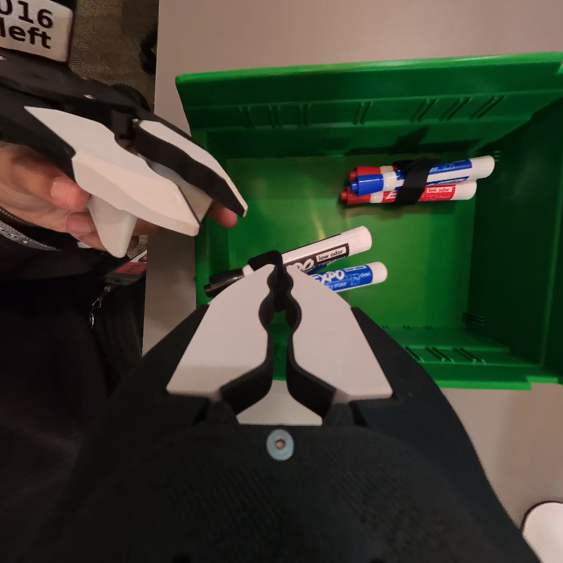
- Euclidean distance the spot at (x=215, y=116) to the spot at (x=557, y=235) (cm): 27.7
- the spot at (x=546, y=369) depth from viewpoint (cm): 17.5
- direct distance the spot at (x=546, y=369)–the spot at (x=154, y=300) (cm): 36.8
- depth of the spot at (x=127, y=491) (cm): 4.3
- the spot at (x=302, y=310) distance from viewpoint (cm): 9.5
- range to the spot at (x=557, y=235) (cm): 17.2
